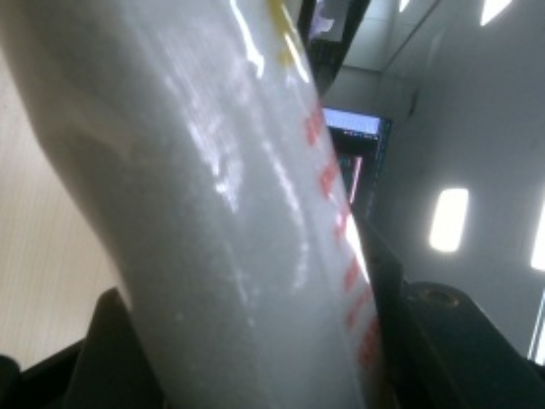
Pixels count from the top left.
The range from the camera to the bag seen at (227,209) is 6 centimeters.
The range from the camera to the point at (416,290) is 8 centimeters.
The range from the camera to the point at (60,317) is 47 centimeters.
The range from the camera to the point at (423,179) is 394 centimeters.
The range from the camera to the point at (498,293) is 306 centimeters.
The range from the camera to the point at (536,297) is 284 centimeters.
